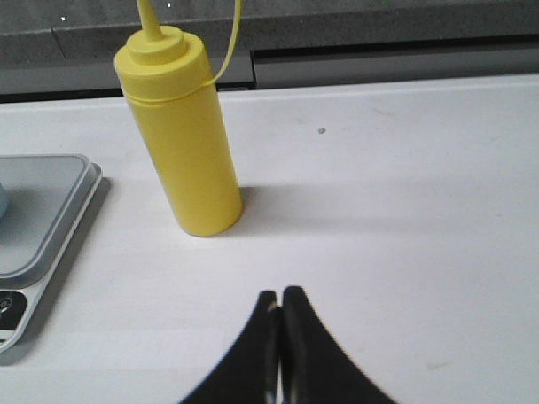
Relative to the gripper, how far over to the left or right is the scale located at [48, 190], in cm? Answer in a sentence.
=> The lateral move that lines the hand up with the scale located at [48, 190] is 21.8 centimetres left.
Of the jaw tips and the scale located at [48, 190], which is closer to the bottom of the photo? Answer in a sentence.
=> The jaw tips are closer to the bottom edge than the scale located at [48, 190].
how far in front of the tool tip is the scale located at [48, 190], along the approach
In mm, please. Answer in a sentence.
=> The approach depth from the fingertips to the scale located at [48, 190] is about 281 millimetres.
